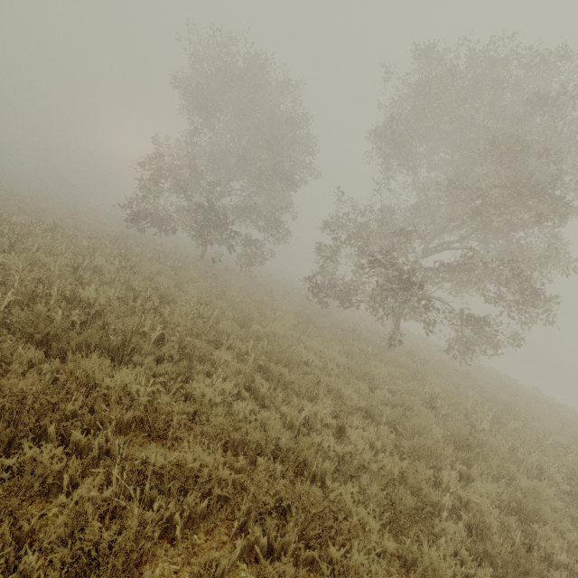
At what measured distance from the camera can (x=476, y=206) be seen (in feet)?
35.2

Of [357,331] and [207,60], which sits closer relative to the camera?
[357,331]

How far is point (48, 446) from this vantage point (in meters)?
2.61

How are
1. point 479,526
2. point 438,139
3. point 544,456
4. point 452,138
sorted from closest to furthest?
point 479,526 → point 544,456 → point 452,138 → point 438,139

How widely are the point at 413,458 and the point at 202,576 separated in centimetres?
385

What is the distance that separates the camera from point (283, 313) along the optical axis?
496 inches

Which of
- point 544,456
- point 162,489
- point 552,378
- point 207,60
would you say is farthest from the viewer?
point 552,378

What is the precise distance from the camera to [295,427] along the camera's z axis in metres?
4.82

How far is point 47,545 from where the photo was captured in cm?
219

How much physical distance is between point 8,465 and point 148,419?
52.9 inches

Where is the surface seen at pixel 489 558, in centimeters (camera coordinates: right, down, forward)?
(252, 338, 362)

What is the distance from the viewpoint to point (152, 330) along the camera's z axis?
5.65m

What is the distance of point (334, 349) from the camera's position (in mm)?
10320

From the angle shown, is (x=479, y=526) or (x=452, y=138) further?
(x=452, y=138)

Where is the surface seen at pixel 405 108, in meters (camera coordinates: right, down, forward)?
(5.67, -8.73, 14.00)

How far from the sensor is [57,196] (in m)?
31.6

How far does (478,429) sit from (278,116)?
1952 cm

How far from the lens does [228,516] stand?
122 inches

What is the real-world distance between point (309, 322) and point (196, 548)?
10025 millimetres

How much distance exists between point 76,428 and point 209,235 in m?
14.5

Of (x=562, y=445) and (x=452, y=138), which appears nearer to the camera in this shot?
(x=562, y=445)

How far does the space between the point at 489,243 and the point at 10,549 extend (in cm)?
1533

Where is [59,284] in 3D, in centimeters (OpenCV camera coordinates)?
(-463, -8, 582)
